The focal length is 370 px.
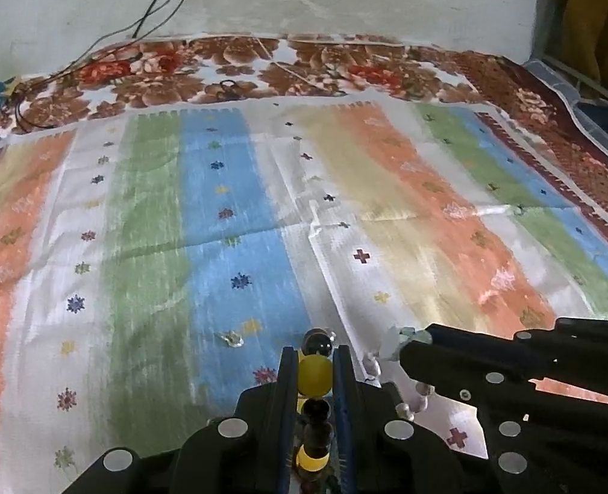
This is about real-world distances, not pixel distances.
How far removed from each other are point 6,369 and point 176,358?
0.19 m

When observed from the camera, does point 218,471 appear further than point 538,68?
No

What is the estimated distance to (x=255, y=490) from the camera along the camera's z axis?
0.06 m

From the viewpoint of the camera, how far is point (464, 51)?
3.391 feet

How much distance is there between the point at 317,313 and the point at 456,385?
25.2cm

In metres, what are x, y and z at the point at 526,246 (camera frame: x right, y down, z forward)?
(0.337, -0.005, 0.490)

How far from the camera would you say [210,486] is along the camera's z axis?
0.187ft

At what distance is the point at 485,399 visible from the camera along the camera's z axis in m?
0.11

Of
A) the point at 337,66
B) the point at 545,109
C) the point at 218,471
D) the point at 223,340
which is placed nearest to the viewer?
the point at 218,471

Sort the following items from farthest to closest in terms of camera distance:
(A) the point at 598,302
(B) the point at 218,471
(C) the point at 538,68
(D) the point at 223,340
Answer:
(C) the point at 538,68
(A) the point at 598,302
(D) the point at 223,340
(B) the point at 218,471

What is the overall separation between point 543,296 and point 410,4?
0.95m

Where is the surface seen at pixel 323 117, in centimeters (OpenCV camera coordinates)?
(3.9, -26.1, 71.3)

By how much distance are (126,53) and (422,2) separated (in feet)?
2.85

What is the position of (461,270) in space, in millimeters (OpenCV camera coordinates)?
(199, 28, 438)

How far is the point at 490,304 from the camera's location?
1.317 ft

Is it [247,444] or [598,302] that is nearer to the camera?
[247,444]

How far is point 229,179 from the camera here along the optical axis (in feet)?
1.74

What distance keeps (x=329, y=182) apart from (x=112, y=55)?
28.85 inches

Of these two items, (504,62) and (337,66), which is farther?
(504,62)

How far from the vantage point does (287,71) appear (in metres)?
0.83

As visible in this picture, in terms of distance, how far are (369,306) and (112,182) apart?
411 millimetres

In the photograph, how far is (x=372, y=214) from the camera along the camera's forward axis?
0.49 m

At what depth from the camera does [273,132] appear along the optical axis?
0.64 meters
